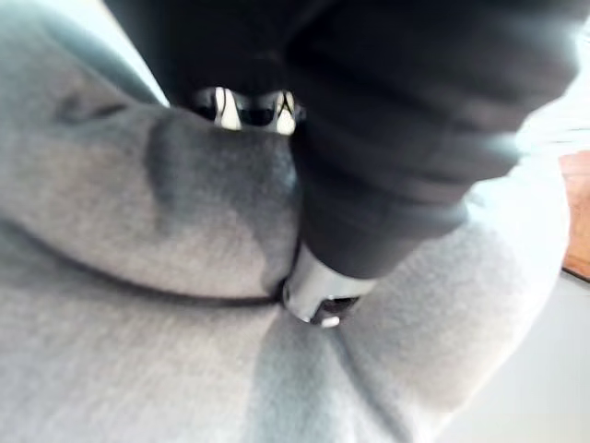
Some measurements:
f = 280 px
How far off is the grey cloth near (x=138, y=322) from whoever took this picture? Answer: Looks like 8.4cm.
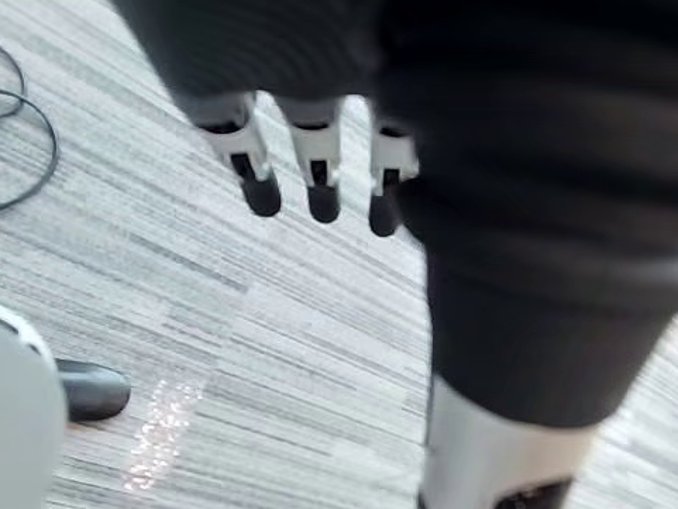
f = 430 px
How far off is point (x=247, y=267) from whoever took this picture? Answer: Looks like 63.4cm.
